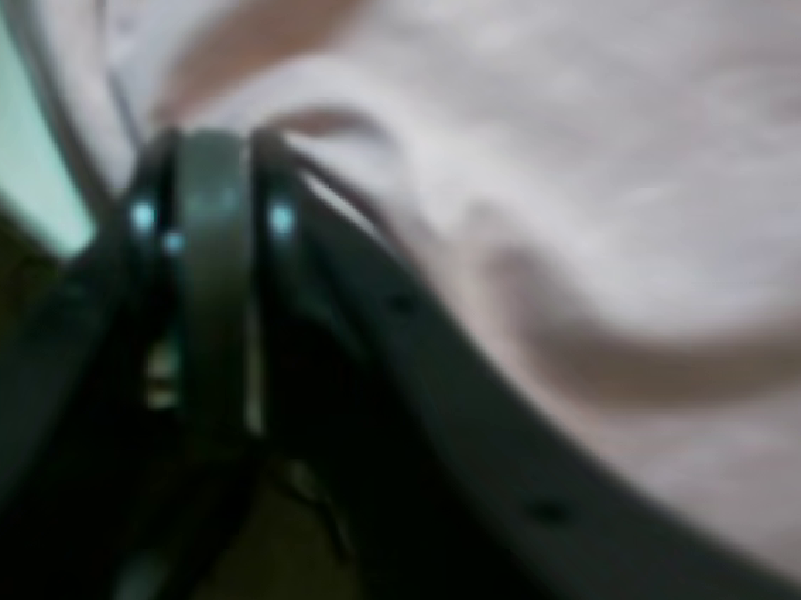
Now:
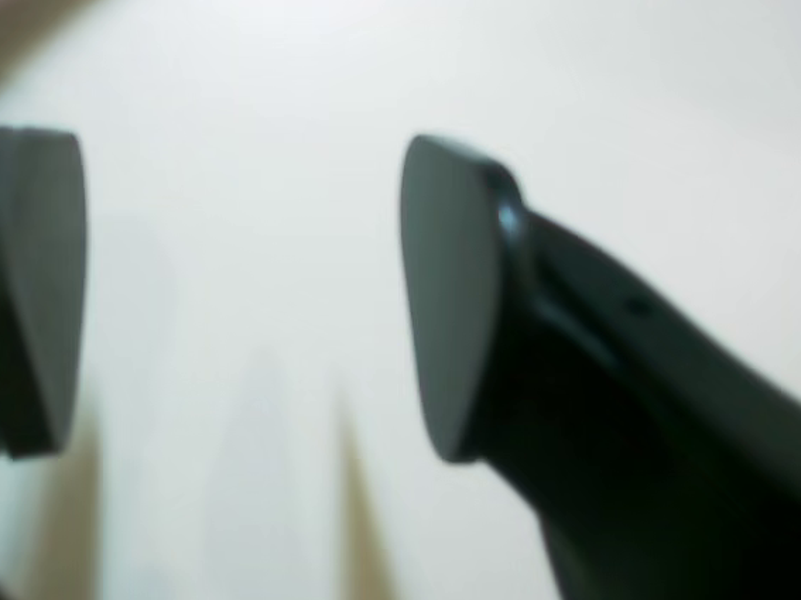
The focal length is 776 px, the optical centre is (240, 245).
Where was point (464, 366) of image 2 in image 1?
on the gripper
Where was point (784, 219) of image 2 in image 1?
out of view
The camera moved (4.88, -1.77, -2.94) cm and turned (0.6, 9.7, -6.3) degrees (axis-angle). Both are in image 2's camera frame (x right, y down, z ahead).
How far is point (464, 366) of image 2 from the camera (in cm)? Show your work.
Same point in image 1: it moves with the camera, so can't triangulate
Estimated depth ≈ 8.8 cm
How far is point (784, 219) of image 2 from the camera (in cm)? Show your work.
Same point in image 1: out of view, so can't triangulate
Estimated depth ≈ 16.3 cm
